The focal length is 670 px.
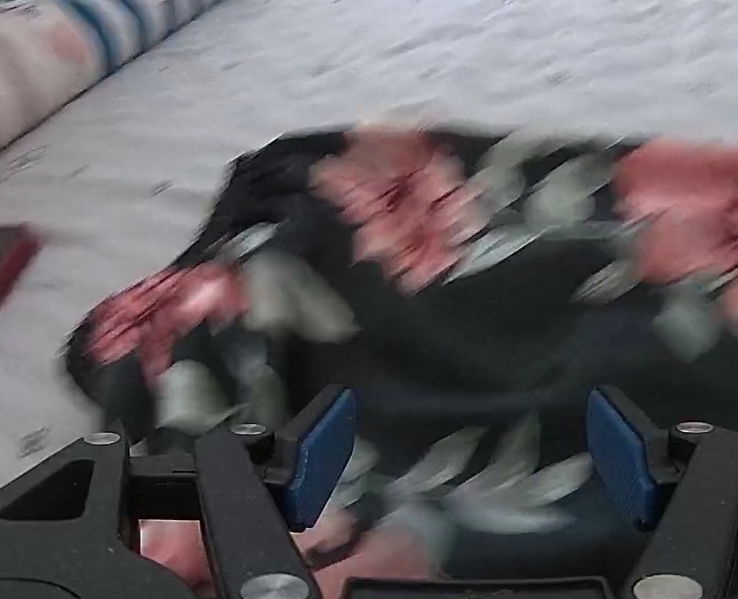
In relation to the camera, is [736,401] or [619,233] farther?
[619,233]

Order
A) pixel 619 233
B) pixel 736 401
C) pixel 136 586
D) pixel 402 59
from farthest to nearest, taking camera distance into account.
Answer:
pixel 402 59 > pixel 619 233 > pixel 736 401 > pixel 136 586

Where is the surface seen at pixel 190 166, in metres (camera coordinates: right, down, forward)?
(-0.103, -0.074, 0.373)

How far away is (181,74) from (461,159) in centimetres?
31.2

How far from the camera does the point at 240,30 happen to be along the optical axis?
561mm

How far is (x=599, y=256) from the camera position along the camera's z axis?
233 mm

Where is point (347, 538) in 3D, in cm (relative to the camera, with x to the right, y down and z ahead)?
(-0.7, 6.4, 17.4)

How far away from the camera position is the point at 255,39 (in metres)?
0.530

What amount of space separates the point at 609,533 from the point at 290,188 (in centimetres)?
17.6

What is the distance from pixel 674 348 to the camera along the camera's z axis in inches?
7.90

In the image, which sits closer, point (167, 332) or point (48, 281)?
point (167, 332)

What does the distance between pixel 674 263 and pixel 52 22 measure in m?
0.501

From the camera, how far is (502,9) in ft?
1.575

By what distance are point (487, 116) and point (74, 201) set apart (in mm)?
246

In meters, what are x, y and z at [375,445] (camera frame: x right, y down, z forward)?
(0.001, 0.043, 0.200)

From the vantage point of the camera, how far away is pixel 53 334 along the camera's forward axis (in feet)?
0.927

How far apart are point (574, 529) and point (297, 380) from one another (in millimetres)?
92

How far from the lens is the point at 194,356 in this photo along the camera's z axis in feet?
0.634

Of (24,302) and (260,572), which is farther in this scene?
(24,302)

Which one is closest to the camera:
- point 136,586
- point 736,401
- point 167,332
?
point 136,586

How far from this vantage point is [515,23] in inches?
17.69

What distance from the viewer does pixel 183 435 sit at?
0.567 ft

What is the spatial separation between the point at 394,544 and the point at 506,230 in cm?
13.0
